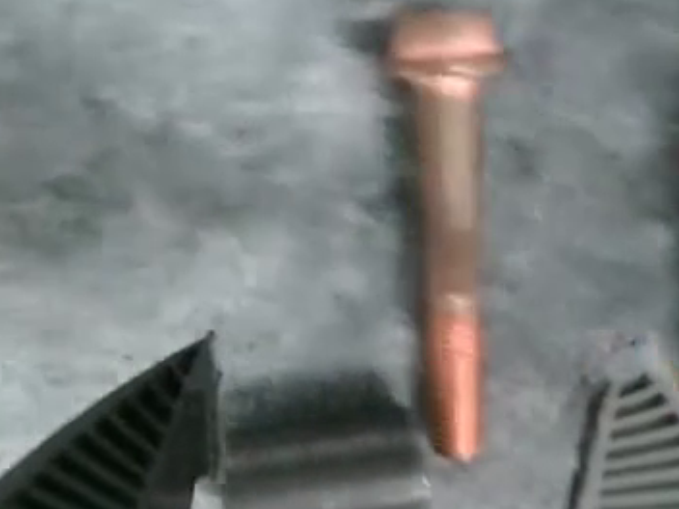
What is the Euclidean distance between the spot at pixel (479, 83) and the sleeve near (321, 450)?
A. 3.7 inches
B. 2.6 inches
B.
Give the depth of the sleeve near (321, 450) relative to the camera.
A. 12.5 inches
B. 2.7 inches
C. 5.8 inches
C.
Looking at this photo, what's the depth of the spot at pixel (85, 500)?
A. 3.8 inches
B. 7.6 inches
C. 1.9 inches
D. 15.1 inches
A.
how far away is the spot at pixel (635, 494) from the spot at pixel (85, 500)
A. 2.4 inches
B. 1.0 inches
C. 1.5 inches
A.
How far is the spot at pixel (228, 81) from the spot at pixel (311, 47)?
0.6 inches
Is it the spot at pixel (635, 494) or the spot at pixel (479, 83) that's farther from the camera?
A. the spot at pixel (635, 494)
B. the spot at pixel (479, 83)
B.
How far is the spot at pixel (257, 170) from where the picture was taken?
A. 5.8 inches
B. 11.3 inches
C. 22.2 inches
A.
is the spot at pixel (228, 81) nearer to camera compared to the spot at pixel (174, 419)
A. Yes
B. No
B.
